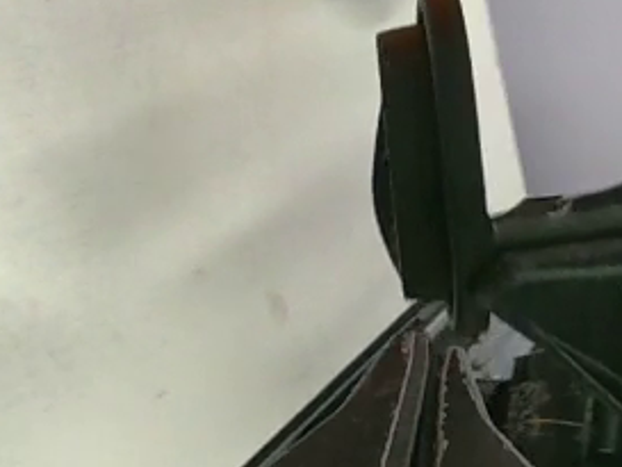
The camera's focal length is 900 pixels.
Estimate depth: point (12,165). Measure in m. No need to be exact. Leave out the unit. 0.34
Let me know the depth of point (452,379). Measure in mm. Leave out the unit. 120
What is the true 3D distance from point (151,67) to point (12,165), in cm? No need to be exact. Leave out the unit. 8
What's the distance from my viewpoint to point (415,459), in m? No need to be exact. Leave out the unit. 0.09
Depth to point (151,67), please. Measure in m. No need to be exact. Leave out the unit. 0.40
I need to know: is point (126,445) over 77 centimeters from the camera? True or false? false
